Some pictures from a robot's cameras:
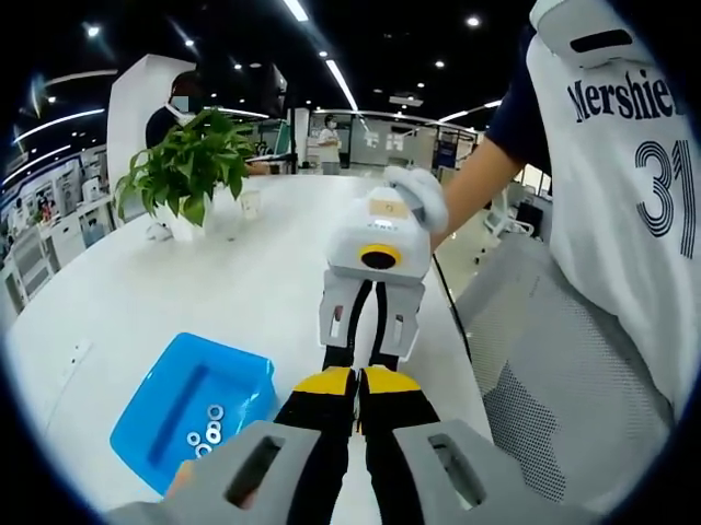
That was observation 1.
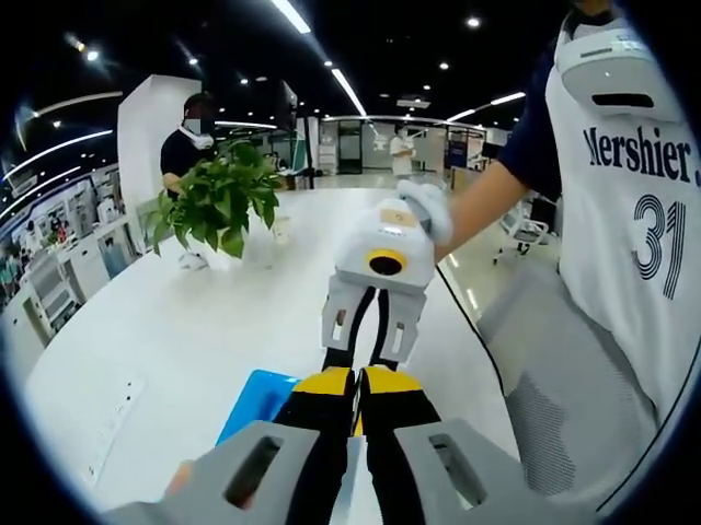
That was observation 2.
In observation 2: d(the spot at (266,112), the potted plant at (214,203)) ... 522.0 cm
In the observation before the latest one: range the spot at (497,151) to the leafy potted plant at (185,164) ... 56.0 cm
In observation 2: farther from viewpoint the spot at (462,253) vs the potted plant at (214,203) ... The spot at (462,253)
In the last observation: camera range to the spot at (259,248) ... 73.0 cm
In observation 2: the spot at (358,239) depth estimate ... 15.6 cm
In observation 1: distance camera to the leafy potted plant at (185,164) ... 34.9 cm
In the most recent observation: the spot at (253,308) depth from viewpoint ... 45.4 cm
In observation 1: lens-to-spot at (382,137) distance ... 502.9 cm
